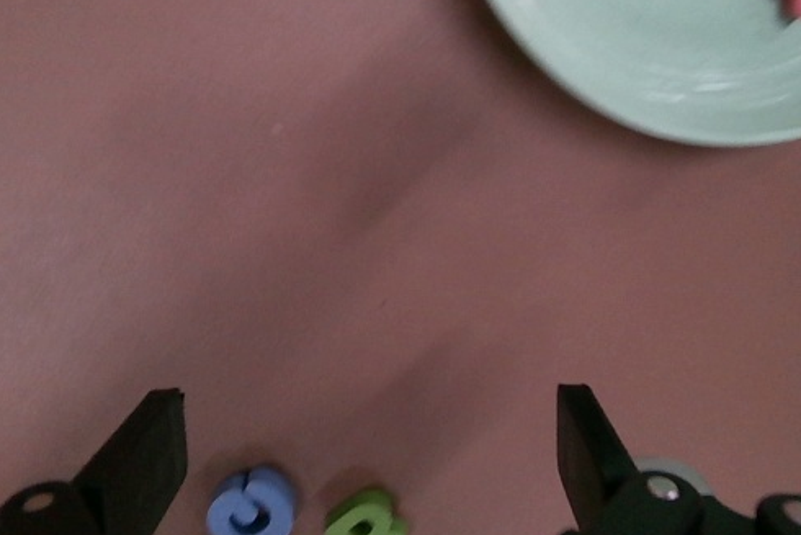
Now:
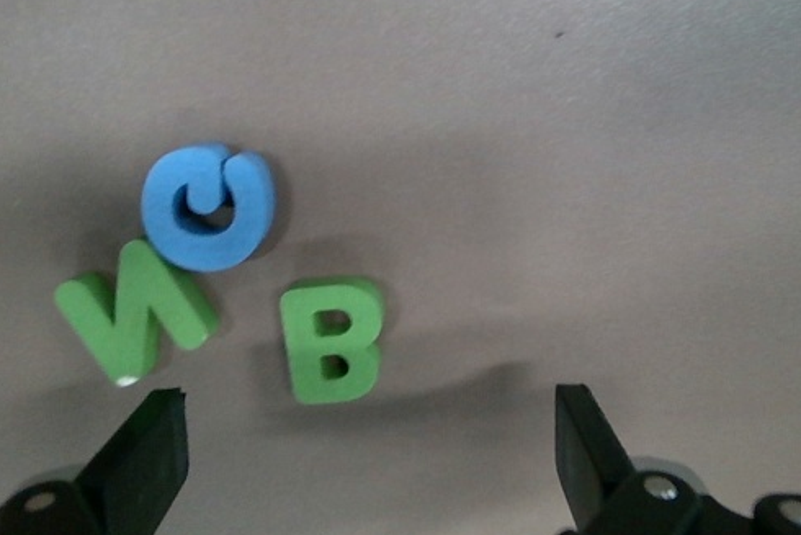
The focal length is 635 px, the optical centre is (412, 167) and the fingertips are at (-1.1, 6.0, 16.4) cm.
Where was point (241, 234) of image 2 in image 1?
[280, 519]
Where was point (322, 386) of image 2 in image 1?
out of view
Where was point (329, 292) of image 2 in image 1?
[350, 515]
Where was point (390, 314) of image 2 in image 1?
[393, 498]
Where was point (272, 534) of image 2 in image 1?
out of view
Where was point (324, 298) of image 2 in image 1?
[349, 519]
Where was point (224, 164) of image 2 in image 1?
[245, 489]
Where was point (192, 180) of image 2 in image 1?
[233, 510]
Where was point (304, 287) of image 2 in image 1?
[334, 520]
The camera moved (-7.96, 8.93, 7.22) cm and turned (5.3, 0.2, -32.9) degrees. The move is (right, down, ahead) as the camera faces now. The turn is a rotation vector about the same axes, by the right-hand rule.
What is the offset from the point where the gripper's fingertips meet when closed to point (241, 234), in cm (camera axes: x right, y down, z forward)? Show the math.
In image 1: (280, 519)
Lens distortion: small
With the camera's turn undone = (280, 519) rotated by (-5.3, -0.2, 32.9) degrees = (75, 458)
Shift in y = 458 - 234 = 224 px
Pixels from centre = 458 - 167 = 291 px
Depth = (focal length * move down - pixels from centre * move ahead) / shift = (635 * 8.93 - 291 * 7.22) / 224 = (5670.55 - 2101.02) / 224 = 3569.53 / 224 = 15.9 cm
Right of the camera = (x - centre x) * depth / focal length = (241 - 412) * 15.9 / 635 = -4.3 cm
Down from the camera = (y - centre y) * depth / focal length = (234 - 167) * 15.9 / 635 = 1.7 cm
From the fingertips = (right, down, depth) - fingertips = (-4.3, 1.7, 15.9) - (-1.1, 6.0, 16.4) = (-3.2, -4.3, -0.5) cm
Would closing now pinch that exact spot? no
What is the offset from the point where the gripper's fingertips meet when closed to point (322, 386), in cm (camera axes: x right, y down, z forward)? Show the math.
In image 1: out of view, so can't triangulate
Depth: about 16.2 cm
Right of the camera = (x - centre x) * depth / focal length = (322 - 412) * 16.2 / 635 = -2.3 cm
Down from the camera = (y - centre y) * depth / focal length = (386 - 167) * 16.2 / 635 = 5.6 cm
From the fingertips = (right, down, depth) - fingertips = (-2.3, 5.6, 16.2) - (-1.1, 6.0, 16.4) = (-1.2, -0.4, -0.2) cm
Would closing now pinch that exact spot? yes
